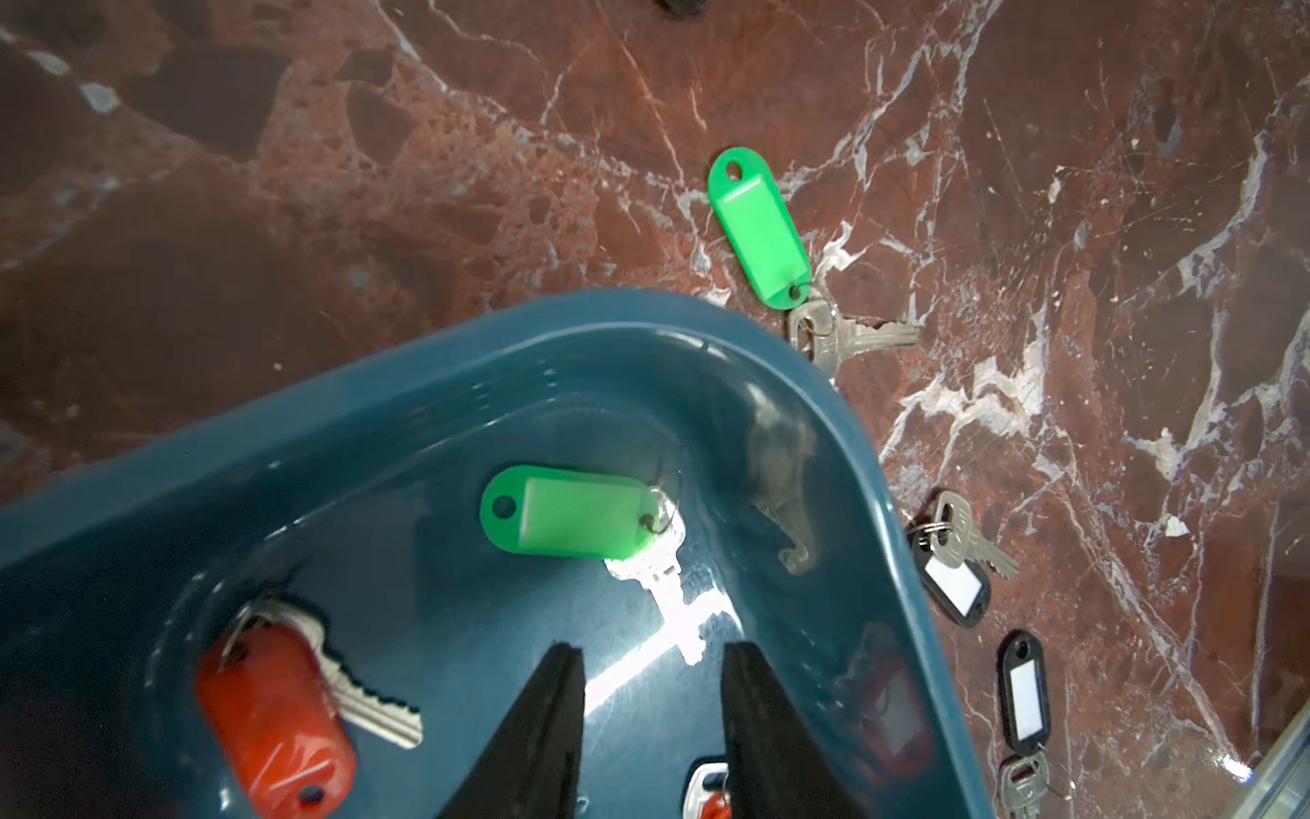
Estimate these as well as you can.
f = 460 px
Q: Need depth of the green-tagged key at (568, 511) from the camera. In inches, please.
A: 4.9
Q: What's the actual width across the green-tagged key at (568, 511) (inches)?
A: 0.9
Q: Looking at this photo, what's the depth of the red-tagged key at (274, 708) (inches)?
A: 4.2
Q: What's your best estimate of how long the green-tagged key at (568, 511) is (inches)?
A: 2.0
Q: Distance between the green-tagged key at (568, 511) and the red-tagged key at (274, 708) please
In inches, please.
A: 3.1
